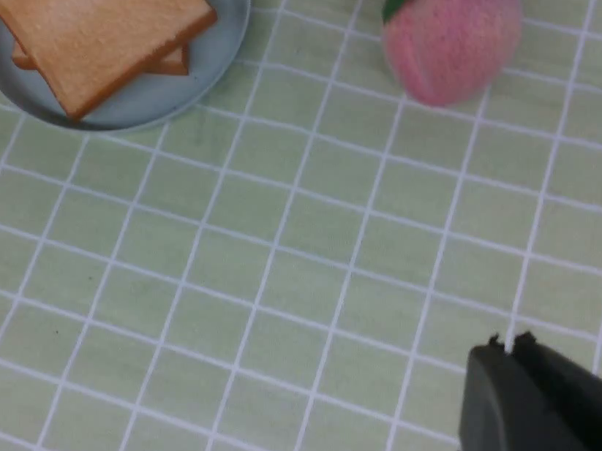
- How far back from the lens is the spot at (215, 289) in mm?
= 413
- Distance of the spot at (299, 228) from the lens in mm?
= 421
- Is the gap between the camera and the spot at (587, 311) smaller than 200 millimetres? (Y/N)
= N.
